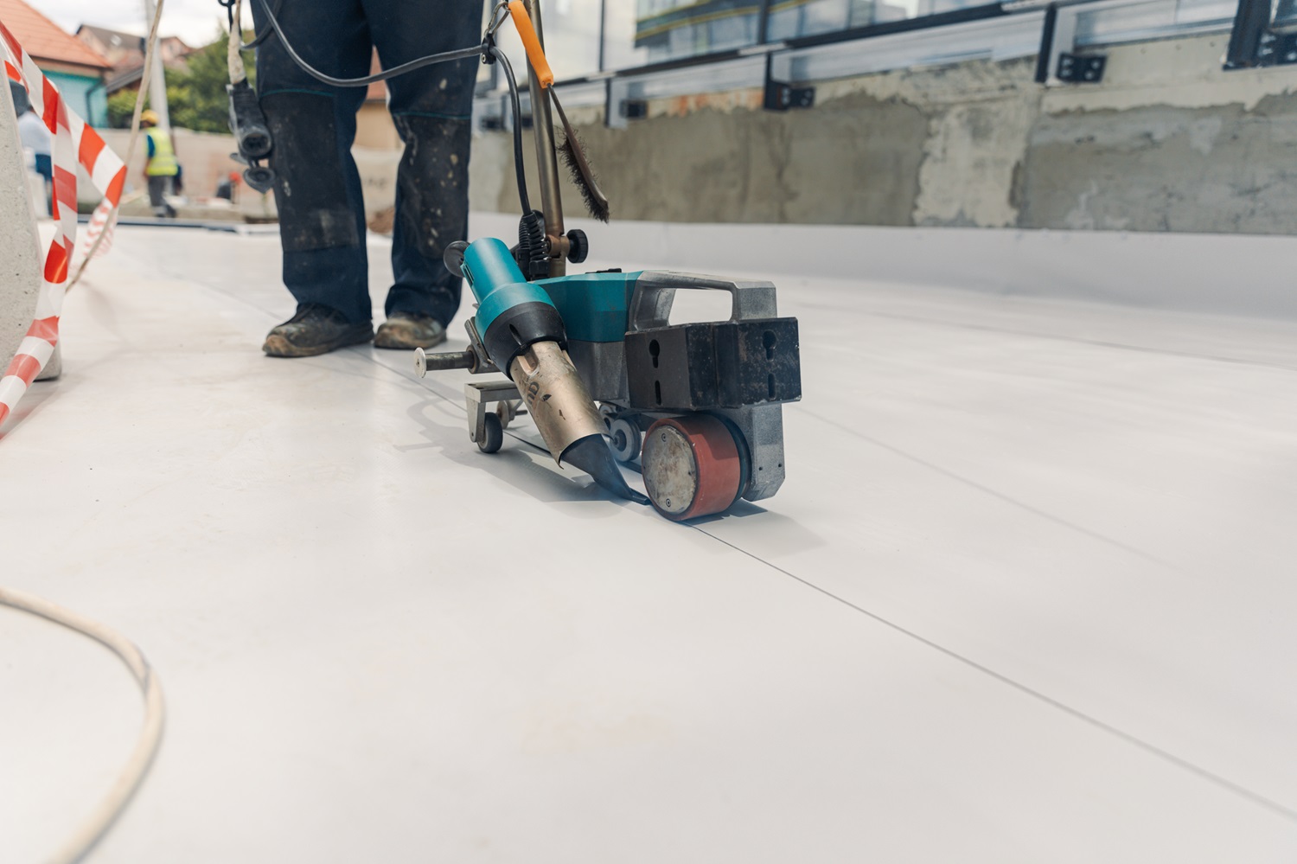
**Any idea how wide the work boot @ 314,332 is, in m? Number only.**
0.090

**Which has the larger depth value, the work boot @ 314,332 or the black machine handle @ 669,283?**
work boot

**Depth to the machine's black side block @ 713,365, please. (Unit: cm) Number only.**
88.0

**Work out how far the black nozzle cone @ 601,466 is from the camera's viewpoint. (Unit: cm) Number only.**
99.0

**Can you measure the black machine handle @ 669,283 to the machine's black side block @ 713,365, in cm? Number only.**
10.7

